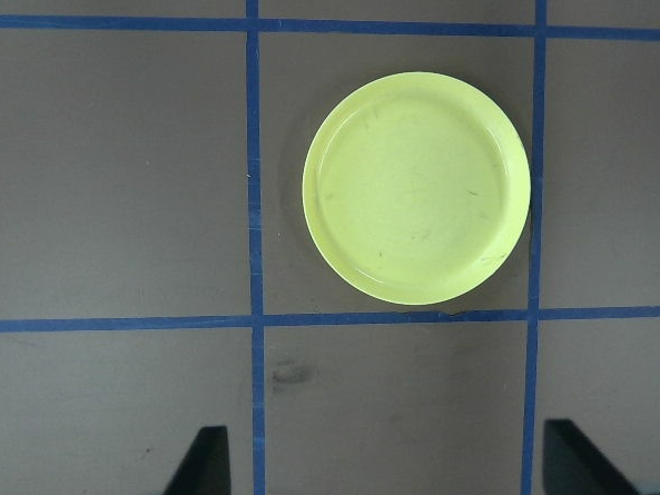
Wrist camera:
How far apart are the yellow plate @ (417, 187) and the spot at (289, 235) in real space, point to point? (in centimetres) About 11.4 centimetres.
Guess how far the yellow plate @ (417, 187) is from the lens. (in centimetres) 42.7 centimetres or so.
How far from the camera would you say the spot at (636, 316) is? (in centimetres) The depth is 45.4 centimetres.
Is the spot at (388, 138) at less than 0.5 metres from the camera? Yes.
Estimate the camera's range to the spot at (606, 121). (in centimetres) Roughly 43.3 centimetres.
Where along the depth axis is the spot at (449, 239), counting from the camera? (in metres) Roughly 0.433 metres from the viewpoint.
